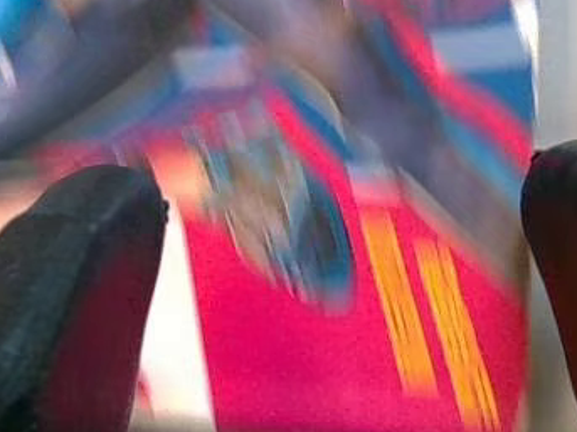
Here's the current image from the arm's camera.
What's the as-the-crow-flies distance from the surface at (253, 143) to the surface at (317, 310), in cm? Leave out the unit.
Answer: 3.5
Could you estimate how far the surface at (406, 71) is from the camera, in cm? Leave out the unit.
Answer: 12.1
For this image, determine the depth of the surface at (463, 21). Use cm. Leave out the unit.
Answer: 12.0
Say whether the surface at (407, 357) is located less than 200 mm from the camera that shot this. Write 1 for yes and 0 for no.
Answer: 1
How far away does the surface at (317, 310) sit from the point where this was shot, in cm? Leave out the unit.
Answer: 11.1
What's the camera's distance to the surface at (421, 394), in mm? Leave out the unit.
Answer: 100
